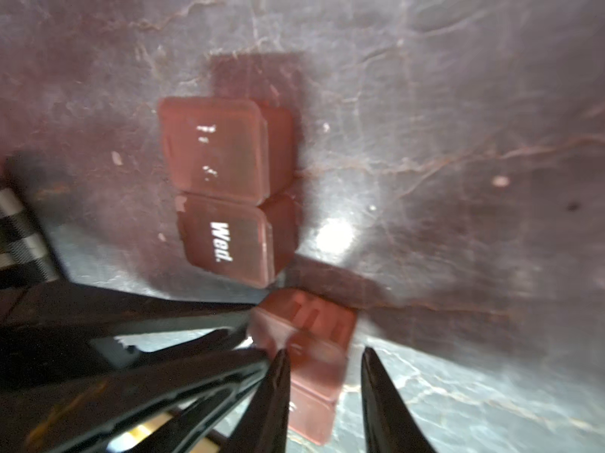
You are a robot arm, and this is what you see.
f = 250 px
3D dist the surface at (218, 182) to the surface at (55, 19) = 0.122m
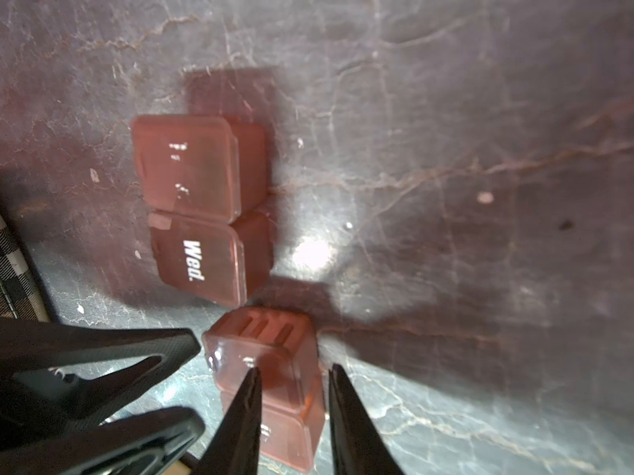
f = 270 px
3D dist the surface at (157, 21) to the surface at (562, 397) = 0.170m
